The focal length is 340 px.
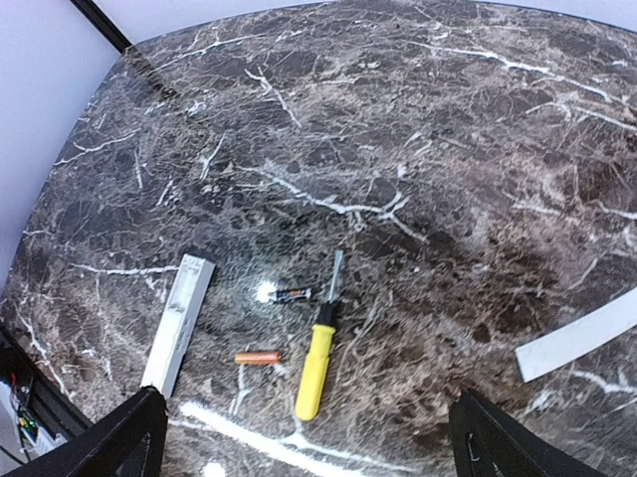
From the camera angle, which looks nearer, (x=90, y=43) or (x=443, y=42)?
(x=443, y=42)

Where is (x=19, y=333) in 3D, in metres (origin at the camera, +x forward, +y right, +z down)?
(0.441, -0.518, 0.169)

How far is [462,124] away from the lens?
1.041 feet

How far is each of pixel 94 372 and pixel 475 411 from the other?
1.443ft

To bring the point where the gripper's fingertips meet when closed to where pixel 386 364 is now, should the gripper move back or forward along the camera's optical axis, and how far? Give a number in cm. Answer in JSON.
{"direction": "forward", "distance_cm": 16.8}

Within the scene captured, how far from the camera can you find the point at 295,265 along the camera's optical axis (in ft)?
1.05

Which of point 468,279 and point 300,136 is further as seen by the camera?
point 300,136

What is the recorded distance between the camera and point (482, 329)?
246 mm

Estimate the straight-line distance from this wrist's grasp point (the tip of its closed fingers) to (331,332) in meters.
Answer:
0.18

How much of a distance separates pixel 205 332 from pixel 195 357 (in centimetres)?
2.8

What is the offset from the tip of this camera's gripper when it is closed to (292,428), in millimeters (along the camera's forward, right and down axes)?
(171, -15, 112)

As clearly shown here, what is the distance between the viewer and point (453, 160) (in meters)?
0.31

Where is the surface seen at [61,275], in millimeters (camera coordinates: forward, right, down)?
(441, -393, 58)

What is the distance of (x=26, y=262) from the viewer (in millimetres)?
499

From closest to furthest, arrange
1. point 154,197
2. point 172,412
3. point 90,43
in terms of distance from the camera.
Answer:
point 172,412 < point 154,197 < point 90,43

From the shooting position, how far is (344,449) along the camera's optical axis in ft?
0.80

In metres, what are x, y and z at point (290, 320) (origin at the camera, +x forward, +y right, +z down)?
(0.302, -0.017, 0.073)

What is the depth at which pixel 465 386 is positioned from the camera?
23.4cm

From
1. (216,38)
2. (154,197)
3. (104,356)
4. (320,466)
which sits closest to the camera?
(320,466)

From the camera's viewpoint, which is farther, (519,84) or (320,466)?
(519,84)

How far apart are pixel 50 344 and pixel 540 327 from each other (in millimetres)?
616

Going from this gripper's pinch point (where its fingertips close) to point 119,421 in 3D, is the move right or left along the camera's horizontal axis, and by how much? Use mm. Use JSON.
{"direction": "left", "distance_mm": 48}

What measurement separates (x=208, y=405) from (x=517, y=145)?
398 millimetres

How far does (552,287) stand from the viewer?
23.6cm

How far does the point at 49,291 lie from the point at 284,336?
42.5cm

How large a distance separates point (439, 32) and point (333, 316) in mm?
386

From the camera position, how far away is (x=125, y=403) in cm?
7.8
